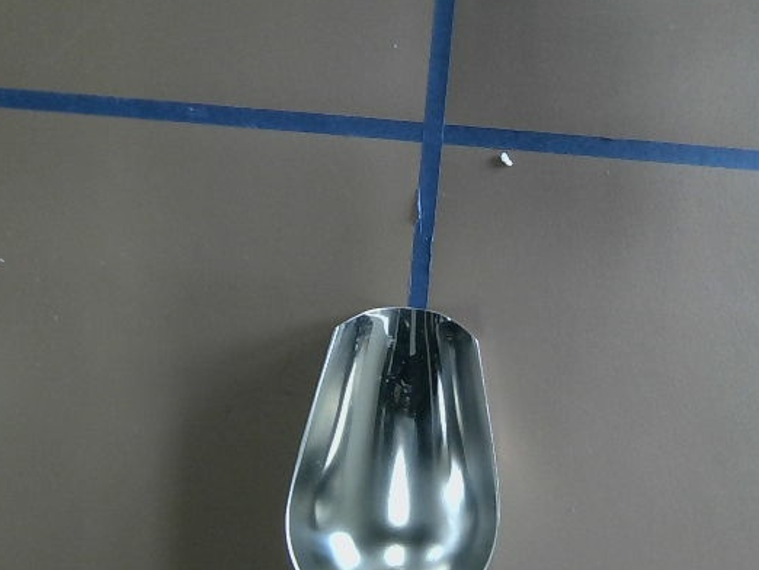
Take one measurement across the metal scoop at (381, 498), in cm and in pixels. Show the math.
Physical span ≈ 9.7 cm
Edge pixels: (290, 498), (498, 498)
Span in pixels = 498 - 290 = 208 px
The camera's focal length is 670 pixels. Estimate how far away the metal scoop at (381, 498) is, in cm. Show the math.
Distance from the camera = focal length × physical span / span in pixels = 670 × 9.7 / 208 = 31.2 cm
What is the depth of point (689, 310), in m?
0.339
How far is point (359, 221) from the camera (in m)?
0.340
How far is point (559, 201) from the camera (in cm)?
33.8
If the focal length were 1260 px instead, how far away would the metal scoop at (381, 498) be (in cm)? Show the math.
Distance from the camera = focal length × physical span / span in pixels = 1260 × 9.7 / 208 = 58.8 cm
